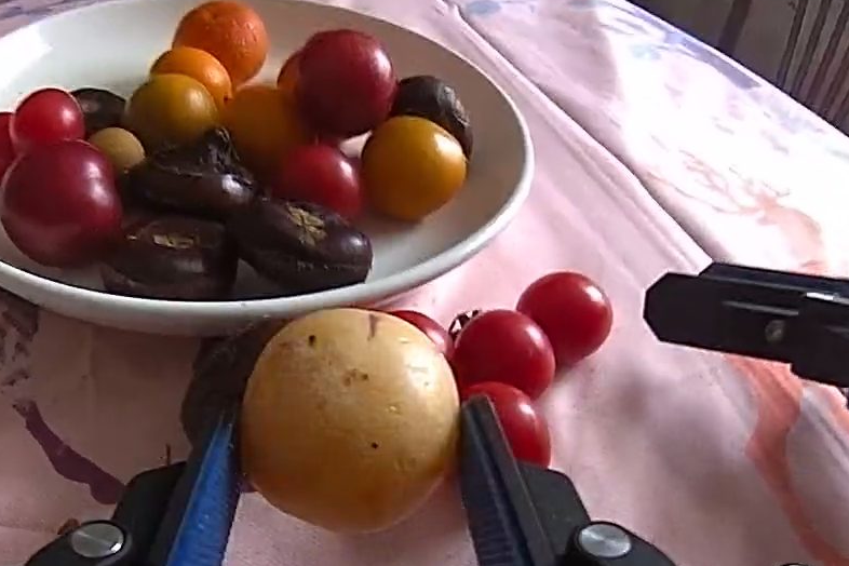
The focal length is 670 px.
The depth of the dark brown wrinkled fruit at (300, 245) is 18 cm.
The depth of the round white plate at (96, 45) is 32 cm.
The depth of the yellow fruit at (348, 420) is 11 cm.
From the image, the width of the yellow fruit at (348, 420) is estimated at 4 cm.
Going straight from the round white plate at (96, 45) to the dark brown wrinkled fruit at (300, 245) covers 21 cm.
